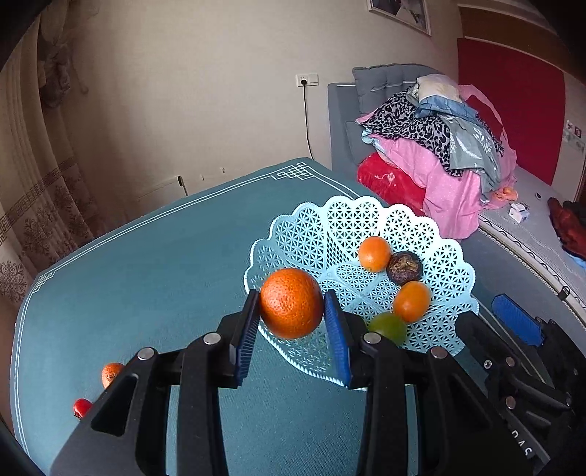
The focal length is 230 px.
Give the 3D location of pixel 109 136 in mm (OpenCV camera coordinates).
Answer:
(-1018, -588, 857)

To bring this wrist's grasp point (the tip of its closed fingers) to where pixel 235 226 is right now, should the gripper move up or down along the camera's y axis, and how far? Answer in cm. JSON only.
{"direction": "up", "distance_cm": 5.7}

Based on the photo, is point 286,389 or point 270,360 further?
point 270,360

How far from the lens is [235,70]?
102.9cm

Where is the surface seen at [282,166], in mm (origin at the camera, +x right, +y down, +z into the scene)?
(-19, -167, 490)

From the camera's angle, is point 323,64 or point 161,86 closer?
point 161,86

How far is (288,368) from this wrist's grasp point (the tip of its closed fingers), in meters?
0.093

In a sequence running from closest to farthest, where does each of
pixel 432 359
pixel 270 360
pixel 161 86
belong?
1. pixel 432 359
2. pixel 270 360
3. pixel 161 86

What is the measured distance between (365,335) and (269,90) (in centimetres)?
150.4

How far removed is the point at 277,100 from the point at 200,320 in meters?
1.446

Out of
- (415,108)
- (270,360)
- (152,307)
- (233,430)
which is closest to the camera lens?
(233,430)

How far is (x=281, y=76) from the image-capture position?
3.860ft

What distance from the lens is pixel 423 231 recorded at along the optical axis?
23.1cm

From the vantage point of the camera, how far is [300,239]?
25.6 centimetres

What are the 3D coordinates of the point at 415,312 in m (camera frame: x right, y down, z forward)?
(0.112, 0.065, 0.174)

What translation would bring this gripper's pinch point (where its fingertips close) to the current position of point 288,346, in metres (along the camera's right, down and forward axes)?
(-0.001, 0.039, 0.016)

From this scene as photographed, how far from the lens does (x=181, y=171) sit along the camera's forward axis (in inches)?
48.16

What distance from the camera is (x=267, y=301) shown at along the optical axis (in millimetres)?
110

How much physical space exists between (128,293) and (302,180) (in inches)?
14.24

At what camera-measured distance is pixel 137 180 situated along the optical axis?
109.7 centimetres

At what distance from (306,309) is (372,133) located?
58.92 inches

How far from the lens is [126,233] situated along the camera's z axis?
35.9 centimetres

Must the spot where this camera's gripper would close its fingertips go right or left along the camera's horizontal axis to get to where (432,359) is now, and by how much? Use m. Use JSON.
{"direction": "right", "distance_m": 0.050}

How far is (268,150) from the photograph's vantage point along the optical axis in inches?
56.48

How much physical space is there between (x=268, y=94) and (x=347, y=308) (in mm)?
1426

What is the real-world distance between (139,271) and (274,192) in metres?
0.268

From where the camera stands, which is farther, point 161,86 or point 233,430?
point 161,86
